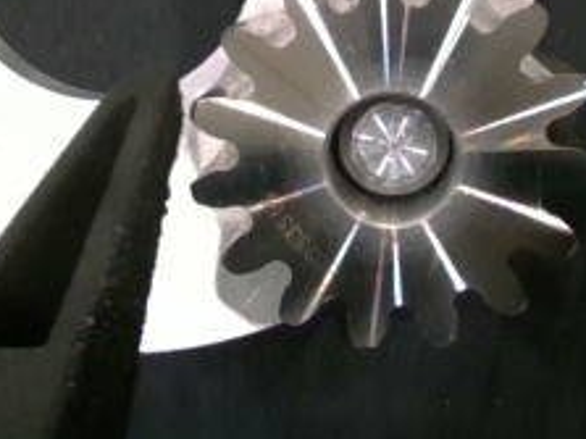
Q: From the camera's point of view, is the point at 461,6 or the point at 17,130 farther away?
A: the point at 17,130
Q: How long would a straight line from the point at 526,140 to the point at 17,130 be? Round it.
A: 8 cm
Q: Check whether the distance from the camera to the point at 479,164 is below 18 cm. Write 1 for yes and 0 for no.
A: 1
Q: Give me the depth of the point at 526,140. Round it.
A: 10 cm
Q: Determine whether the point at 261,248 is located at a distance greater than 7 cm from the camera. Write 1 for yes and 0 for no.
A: 1
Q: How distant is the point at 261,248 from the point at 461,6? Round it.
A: 4 cm
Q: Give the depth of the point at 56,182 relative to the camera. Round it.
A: 10 cm
